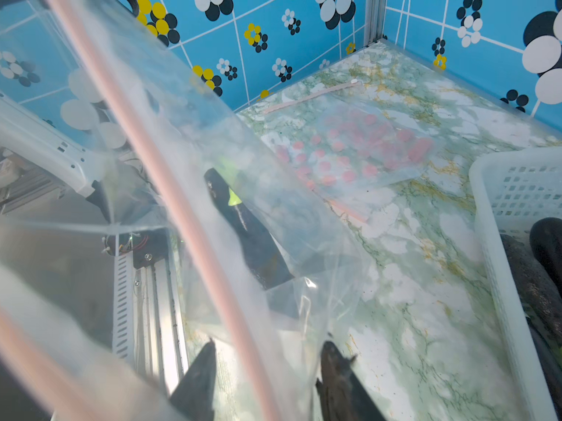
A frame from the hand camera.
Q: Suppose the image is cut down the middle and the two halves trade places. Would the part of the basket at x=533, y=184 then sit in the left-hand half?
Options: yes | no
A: yes
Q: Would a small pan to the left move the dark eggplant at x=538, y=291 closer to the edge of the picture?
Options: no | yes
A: yes
